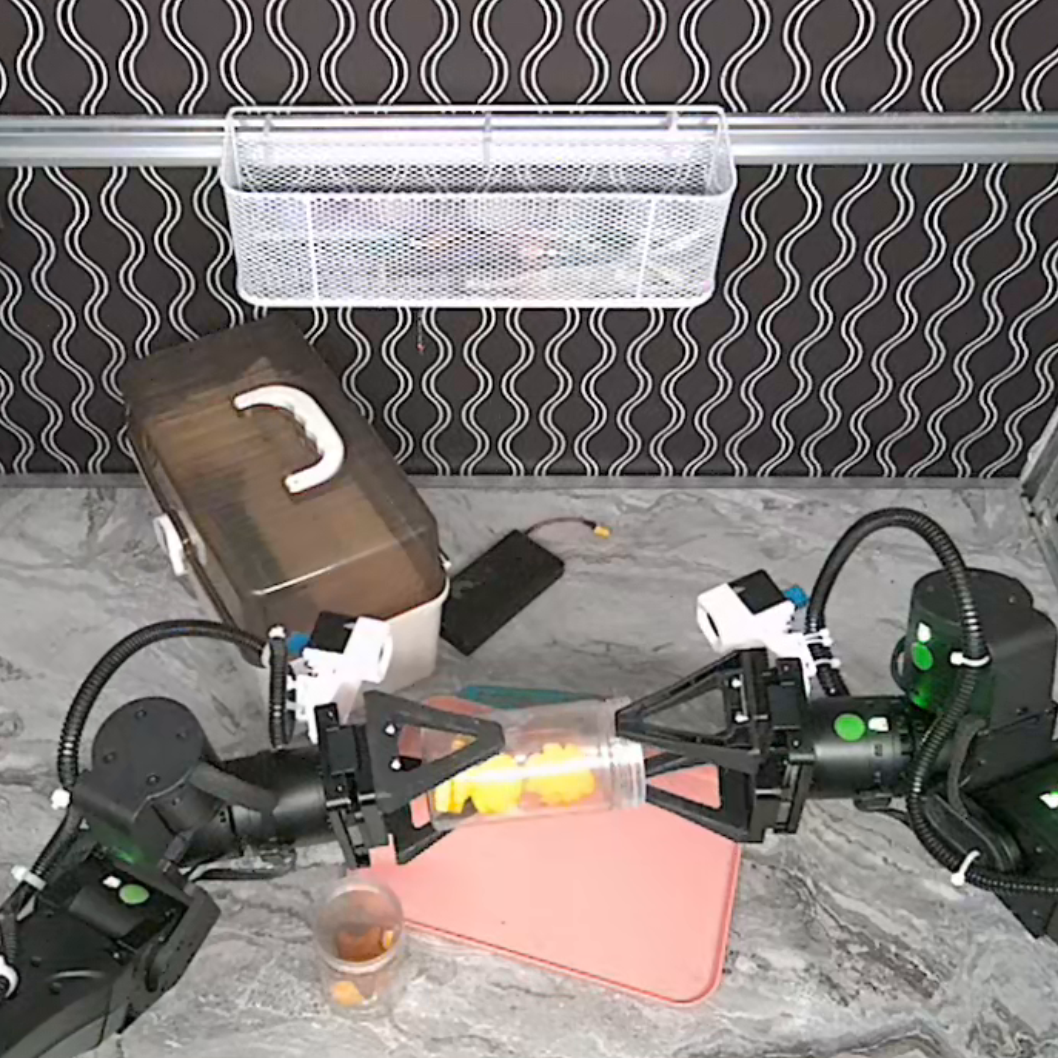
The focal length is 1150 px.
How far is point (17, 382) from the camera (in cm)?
117.9
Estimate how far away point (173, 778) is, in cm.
57.1
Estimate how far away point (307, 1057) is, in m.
0.857
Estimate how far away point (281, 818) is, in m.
0.637
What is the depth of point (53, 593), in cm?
114.0
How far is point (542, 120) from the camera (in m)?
0.964
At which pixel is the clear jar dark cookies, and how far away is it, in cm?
(359, 921), 92.6 cm
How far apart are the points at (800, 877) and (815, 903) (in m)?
0.025
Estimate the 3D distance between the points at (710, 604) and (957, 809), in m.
0.185
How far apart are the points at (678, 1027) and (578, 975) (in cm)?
8.3
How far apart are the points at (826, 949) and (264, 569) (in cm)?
55.9
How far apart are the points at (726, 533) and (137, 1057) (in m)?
0.745
